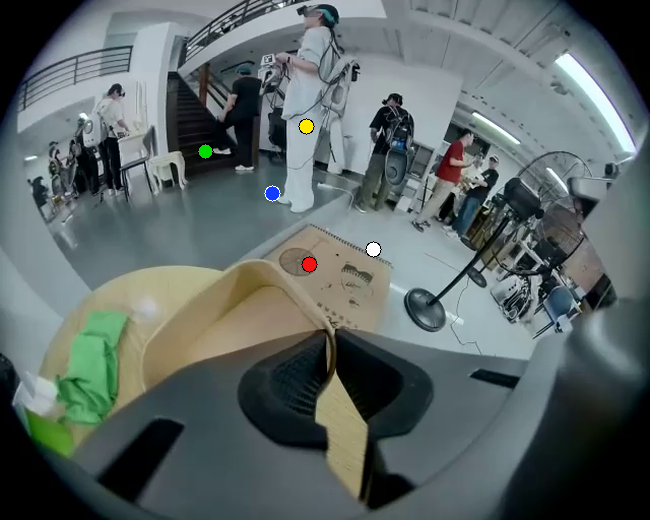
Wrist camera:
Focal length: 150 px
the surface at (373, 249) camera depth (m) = 1.62
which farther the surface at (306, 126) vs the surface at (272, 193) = surface at (272, 193)
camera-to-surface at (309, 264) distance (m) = 1.02
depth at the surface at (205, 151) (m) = 1.77
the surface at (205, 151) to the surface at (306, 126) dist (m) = 2.16
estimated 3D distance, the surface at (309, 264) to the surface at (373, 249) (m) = 0.88
